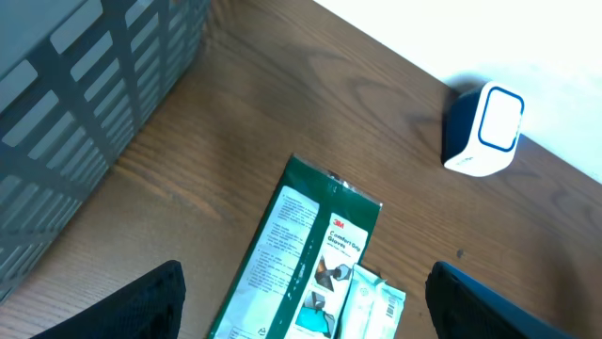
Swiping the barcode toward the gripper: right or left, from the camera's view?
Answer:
Left
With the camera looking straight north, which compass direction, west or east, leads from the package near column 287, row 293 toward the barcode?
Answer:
East
